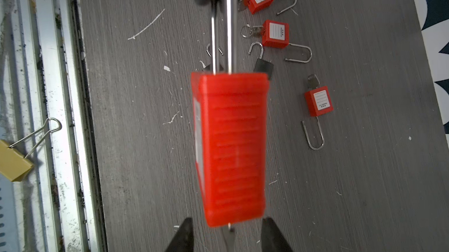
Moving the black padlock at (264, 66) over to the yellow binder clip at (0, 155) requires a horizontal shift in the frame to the left.
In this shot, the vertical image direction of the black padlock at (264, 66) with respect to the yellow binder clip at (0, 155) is up.
